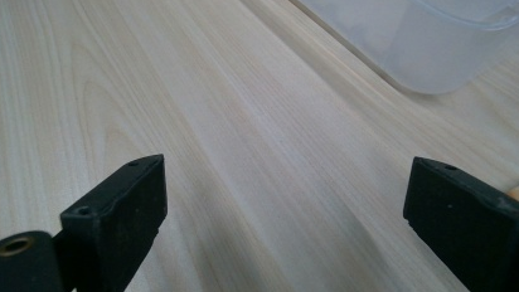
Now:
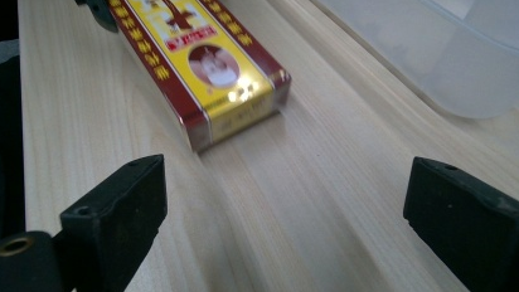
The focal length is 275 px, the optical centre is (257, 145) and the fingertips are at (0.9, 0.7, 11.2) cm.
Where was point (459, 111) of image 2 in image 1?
[419, 88]
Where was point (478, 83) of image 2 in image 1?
[433, 58]
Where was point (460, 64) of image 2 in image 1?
[415, 40]
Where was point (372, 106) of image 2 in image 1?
[334, 88]
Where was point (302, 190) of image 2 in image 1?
[266, 178]
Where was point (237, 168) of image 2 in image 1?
[198, 160]
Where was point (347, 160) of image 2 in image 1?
[310, 144]
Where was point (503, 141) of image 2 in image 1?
[461, 115]
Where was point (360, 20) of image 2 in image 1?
[320, 2]
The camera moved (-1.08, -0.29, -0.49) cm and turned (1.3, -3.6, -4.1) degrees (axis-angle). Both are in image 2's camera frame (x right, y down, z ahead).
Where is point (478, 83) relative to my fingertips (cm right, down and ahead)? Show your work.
Same point in image 1: (433, 58)
Lens distortion: small
With the camera's turn undone = (433, 58) rotated by (-1.3, 3.6, 4.1) degrees = (463, 75)
Disparity in x = 463 - 478 = -15 px
Pixels from centre = 463 - 257 = 206 px
Depth = (focal length * move right - pixels from centre * move ahead) / disparity = (275 * (-1.08) - 206 * (-0.49)) / (-15) = (-297 - (-100.94)) / (-15) = -196.06 / (-15) = 13.1 cm
Right of the camera = (x - centre x) * depth / focal length = (478 - 257) * 13.1 / 275 = 10.5 cm
Down from the camera = (y - centre y) * depth / focal length = (83 - 145) * 13.1 / 275 = -3.0 cm
From the fingertips = (right, down, depth) - fingertips = (10.5, -3.0, 13.1) - (0.9, 0.7, 11.2) = (9.6, -3.7, 1.9) cm
Is that point where the fingertips would close? no
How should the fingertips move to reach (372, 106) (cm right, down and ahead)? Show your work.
Same point in image 1: (334, 88)
Lens distortion: small
With the camera's turn undone = (334, 88) rotated by (-1.3, 3.6, 4.1) degrees = (356, 100)
Disparity in x = 356 - 372 = -16 px
Pixels from centre = 356 - 257 = 99 px
Depth = (focal length * move right - pixels from centre * move ahead) / disparity = (275 * (-1.08) - 99 * (-0.49)) / (-16) = (-297 - (-48.51)) / (-16) = -248.49 / (-16) = 15.5 cm
Right of the camera = (x - centre x) * depth / focal length = (372 - 257) * 15.5 / 275 = 6.5 cm
Down from the camera = (y - centre y) * depth / focal length = (106 - 145) * 15.5 / 275 = -2.2 cm
From the fingertips = (right, down, depth) - fingertips = (6.5, -2.2, 15.5) - (0.9, 0.7, 11.2) = (5.6, -2.9, 4.3) cm
Is that point where the fingertips would close? no
